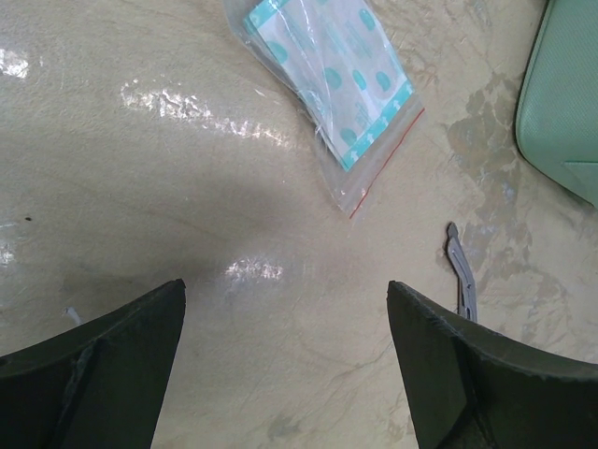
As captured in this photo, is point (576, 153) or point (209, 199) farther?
point (576, 153)

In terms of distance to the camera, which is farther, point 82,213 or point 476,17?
point 476,17

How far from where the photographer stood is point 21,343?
138 millimetres

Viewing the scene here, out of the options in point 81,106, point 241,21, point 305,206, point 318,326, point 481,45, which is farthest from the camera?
point 481,45

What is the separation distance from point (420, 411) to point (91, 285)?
0.132 m

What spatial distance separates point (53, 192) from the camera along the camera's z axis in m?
0.135

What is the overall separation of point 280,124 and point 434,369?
0.127 metres

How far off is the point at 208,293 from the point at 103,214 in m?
0.058

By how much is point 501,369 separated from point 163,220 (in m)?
0.136

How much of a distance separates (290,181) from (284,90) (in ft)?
0.143

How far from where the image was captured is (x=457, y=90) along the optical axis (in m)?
0.235

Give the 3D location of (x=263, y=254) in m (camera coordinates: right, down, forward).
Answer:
(-0.021, 0.014, 0.185)

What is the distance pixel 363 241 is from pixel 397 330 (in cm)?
9.1

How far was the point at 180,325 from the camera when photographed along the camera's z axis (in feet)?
0.464

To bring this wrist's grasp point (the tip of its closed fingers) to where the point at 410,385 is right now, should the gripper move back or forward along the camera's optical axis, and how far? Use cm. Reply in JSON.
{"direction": "back", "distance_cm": 3.0}

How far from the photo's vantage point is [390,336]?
247 millimetres

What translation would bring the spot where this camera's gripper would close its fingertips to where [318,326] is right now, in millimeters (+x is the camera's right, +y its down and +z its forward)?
(16, 34, 64)

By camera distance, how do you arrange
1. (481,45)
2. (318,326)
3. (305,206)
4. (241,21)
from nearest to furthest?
(241,21) < (305,206) < (318,326) < (481,45)

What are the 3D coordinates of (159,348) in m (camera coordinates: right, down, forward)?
(-0.048, 0.040, 0.119)

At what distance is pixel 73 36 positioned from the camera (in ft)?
0.423

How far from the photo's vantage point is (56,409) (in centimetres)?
6.9

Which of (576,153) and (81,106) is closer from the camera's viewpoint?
(81,106)

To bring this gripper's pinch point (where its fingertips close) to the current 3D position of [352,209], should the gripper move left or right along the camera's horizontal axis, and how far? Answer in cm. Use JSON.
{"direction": "right", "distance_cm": 3.4}

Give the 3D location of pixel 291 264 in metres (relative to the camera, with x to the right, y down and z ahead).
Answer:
(-0.007, 0.020, 0.195)

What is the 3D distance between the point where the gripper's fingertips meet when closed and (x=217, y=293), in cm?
4.5

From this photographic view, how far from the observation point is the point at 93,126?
137 mm

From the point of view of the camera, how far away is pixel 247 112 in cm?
16.7
